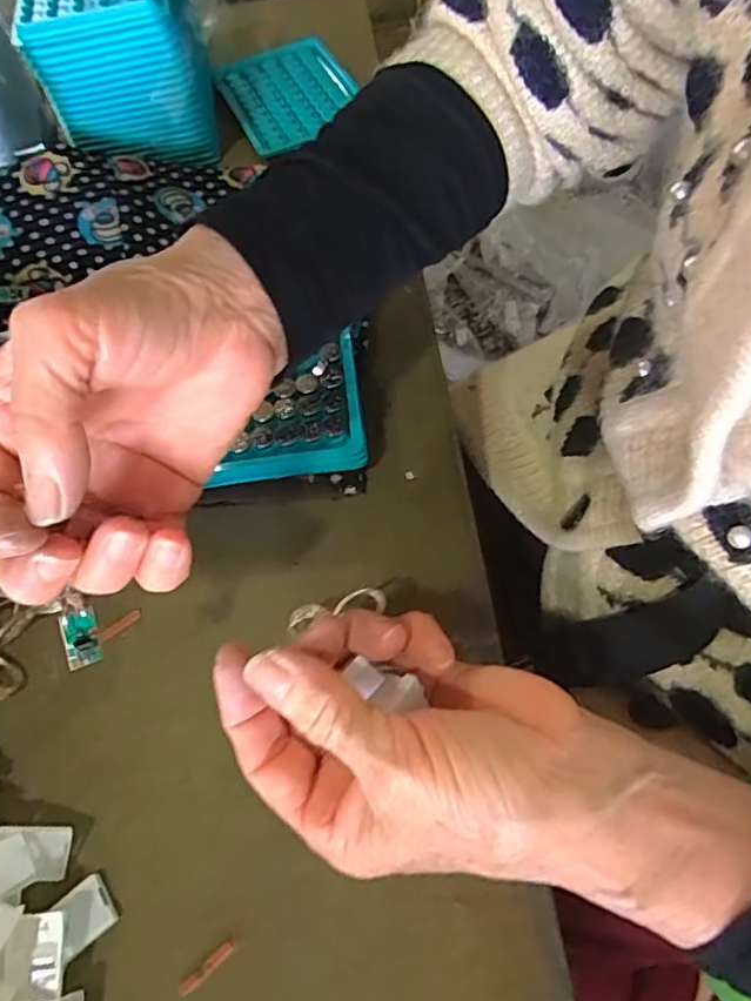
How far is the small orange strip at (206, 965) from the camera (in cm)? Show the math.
Opposite edges: (180, 995), (235, 940)
True span ≈ 2.8 cm
Span in pixels = √((235 − 180)² + (995 − 940)²) = 78 px
Focal length ≈ 670 px
Distance = focal length × true span / span in pixels = 670 × 2.8 / 78 = 24.1 cm
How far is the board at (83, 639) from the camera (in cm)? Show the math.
Opposite edges: (75, 609), (87, 667)
True span ≈ 2.0 cm
Span in pixels = √((87 − 75)² + (667 − 609)²) = 59 px
Distance = focal length × true span / span in pixels = 670 × 2.0 / 59 = 22.7 cm
